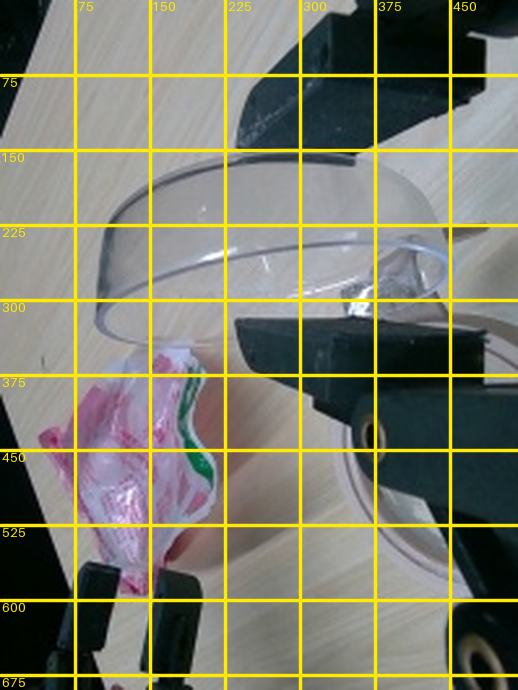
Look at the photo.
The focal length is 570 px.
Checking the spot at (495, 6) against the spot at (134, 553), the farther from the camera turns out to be the spot at (134, 553).
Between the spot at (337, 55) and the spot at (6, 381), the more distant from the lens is the spot at (6, 381).
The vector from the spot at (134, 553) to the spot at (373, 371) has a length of 33.5 centimeters.
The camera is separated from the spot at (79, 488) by 40.3 centimeters.
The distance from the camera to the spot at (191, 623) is 26.0 centimeters.
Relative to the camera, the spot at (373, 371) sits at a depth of 7.4 centimeters.
